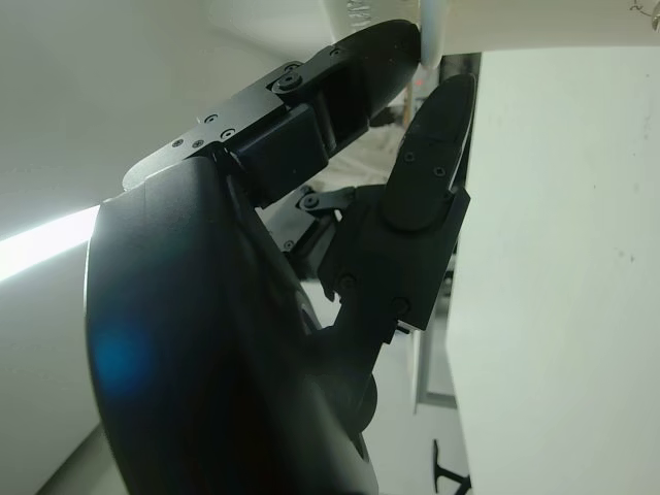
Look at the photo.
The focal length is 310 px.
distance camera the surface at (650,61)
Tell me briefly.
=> The scene depth at the surface at (650,61) is 0.165 m.
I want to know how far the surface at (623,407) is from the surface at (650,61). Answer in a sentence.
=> A string stretched from the surface at (623,407) to the surface at (650,61) would measure 0.207 m.
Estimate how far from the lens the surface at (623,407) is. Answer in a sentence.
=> Looking through the camera, the surface at (623,407) is about 0.184 m away.
